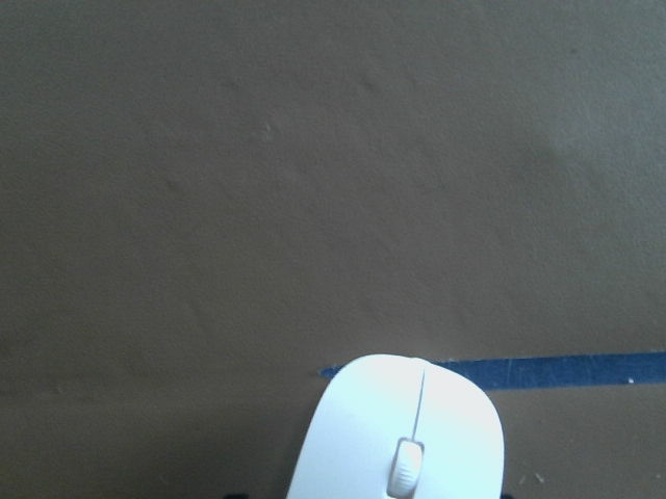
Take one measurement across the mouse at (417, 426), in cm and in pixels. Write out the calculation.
True span ≈ 5.1 cm
Edges: (309, 426), (501, 426)
Span in the image = 501 − 309 = 192 px
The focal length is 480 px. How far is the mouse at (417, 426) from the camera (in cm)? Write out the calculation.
Depth = focal length × true span ÷ span in the image = 480 × 5.1 ÷ 192 = 12.8 cm
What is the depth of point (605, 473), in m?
0.153
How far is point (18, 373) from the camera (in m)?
0.151
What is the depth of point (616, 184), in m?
0.150
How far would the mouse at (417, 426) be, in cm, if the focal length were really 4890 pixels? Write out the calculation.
Depth = focal length × true span ÷ span in the image = 4890 × 5.1 ÷ 192 = 129.9 cm
